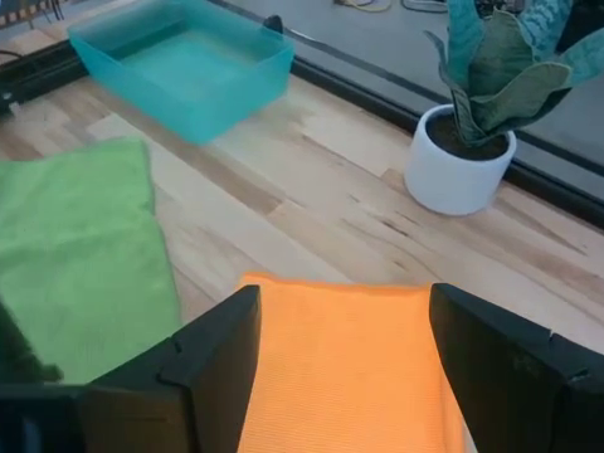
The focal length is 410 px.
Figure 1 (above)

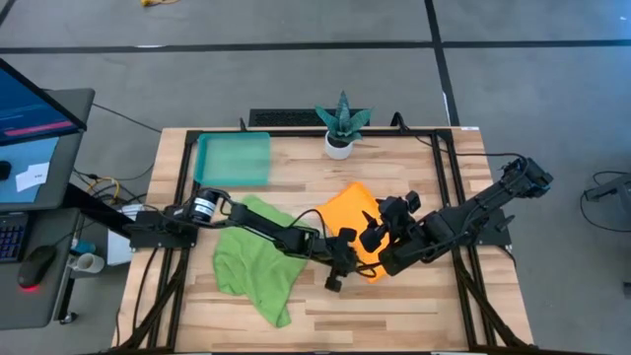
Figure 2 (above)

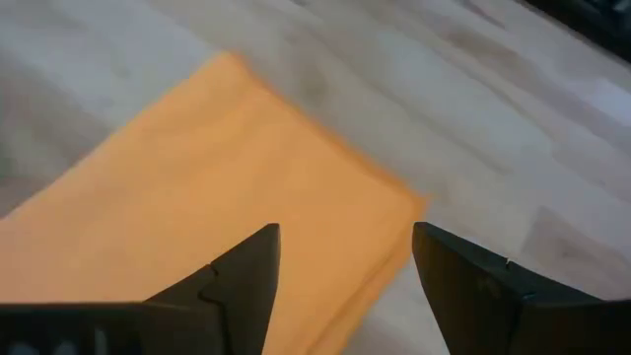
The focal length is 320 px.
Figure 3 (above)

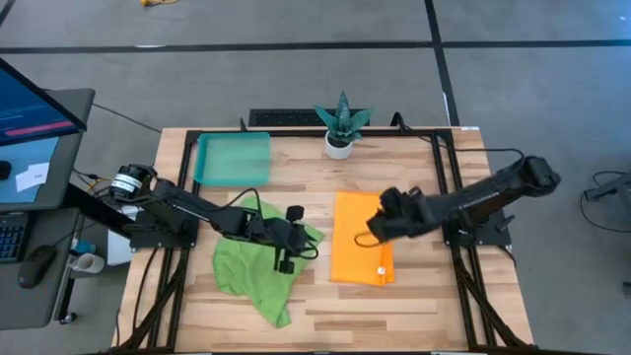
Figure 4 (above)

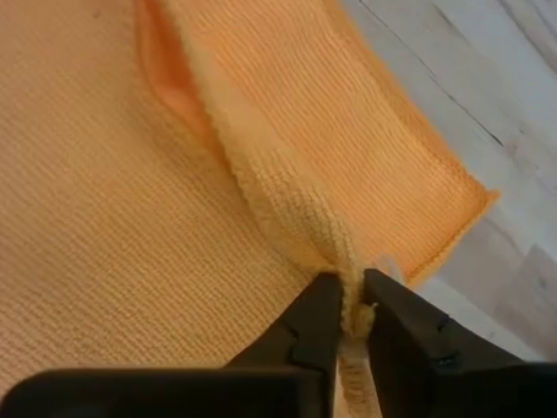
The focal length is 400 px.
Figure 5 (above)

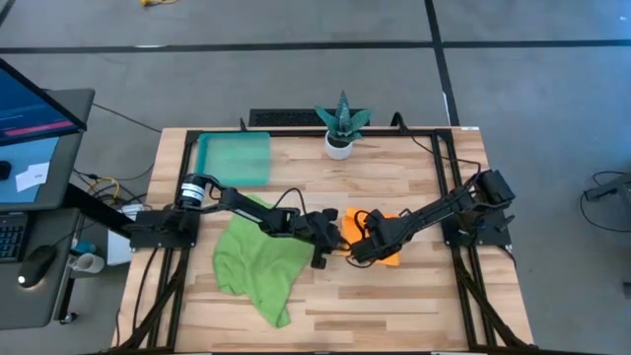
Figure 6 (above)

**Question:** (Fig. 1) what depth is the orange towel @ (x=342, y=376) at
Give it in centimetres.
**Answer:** The distance between the lens and the orange towel @ (x=342, y=376) is 32.3 cm.

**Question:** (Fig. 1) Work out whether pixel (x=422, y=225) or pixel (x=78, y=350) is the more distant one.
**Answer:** Out of pixel (x=422, y=225) and pixel (x=78, y=350), the one further from the camera is pixel (x=422, y=225).

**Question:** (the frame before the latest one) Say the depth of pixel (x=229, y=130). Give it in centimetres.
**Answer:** The picture puts pixel (x=229, y=130) at a depth of 12.6 cm.

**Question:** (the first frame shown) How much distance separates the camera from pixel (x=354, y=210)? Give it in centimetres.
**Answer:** The distance from the camera to pixel (x=354, y=210) is 43.6 cm.

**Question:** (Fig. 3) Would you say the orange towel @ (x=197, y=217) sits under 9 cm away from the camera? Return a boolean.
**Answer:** False

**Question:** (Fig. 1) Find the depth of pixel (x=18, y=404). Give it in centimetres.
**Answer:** Relative to the camera, pixel (x=18, y=404) sits at a depth of 3.5 cm.

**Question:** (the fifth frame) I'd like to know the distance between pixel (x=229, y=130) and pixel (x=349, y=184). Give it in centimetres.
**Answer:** Pixel (x=349, y=184) lies at a distance from pixel (x=229, y=130) of about 5.1 cm.

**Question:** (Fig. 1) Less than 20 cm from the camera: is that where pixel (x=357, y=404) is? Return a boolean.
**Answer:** False

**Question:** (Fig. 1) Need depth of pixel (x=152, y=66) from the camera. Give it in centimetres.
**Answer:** From where the picture was taken, pixel (x=152, y=66) is about 59.7 cm away.

